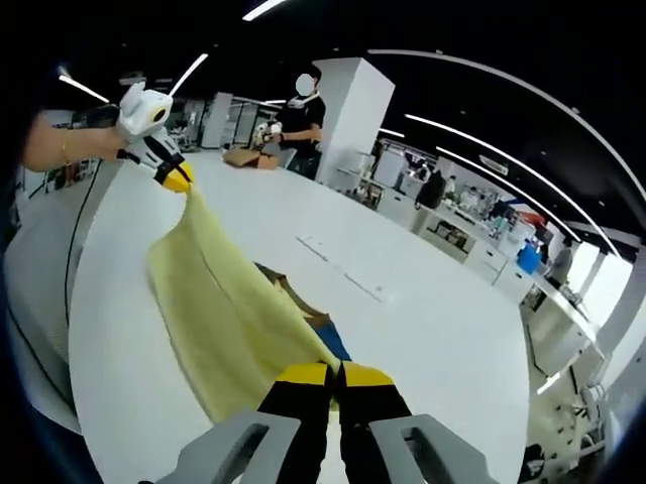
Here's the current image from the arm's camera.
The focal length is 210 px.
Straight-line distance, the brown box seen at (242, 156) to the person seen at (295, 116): 0.54 meters.
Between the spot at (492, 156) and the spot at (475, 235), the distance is 3.89 meters.
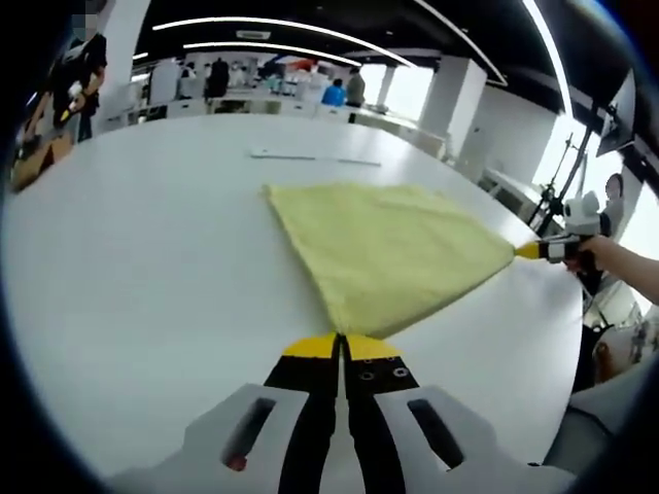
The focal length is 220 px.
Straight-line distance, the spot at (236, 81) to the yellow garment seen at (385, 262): 5.52 meters.
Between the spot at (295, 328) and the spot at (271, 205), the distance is 0.16 meters.
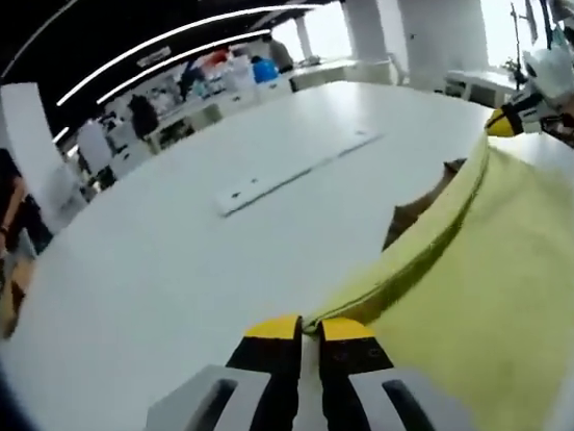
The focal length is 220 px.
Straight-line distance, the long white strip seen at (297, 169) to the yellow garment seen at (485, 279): 0.26 meters.
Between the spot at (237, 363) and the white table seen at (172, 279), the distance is 0.18 meters.
